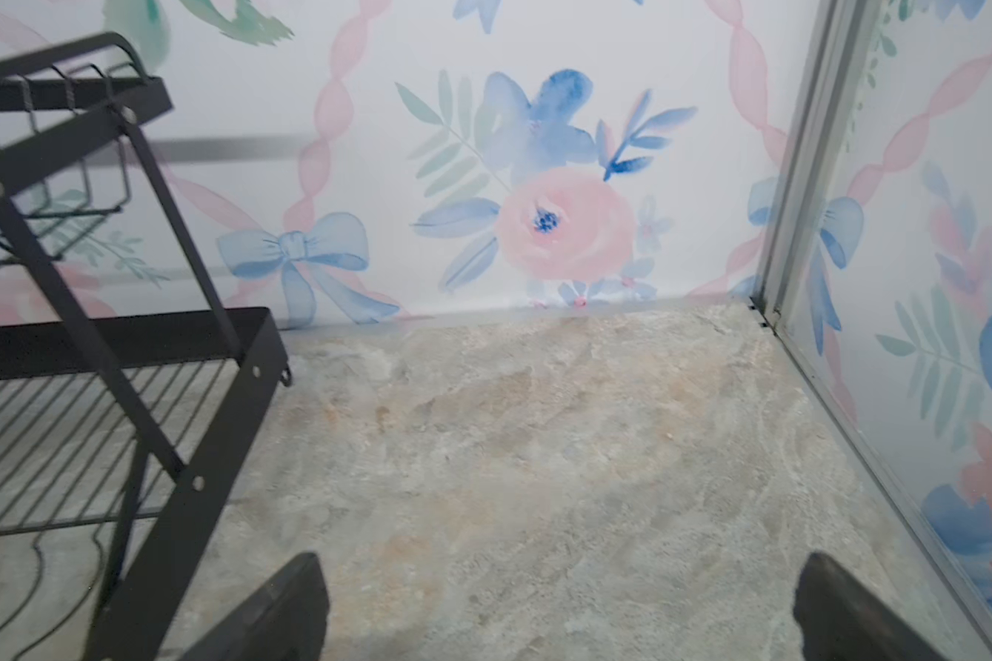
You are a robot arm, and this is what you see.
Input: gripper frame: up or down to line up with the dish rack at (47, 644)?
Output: The gripper should go down.
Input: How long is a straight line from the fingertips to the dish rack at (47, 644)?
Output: I estimate 38.6 centimetres.
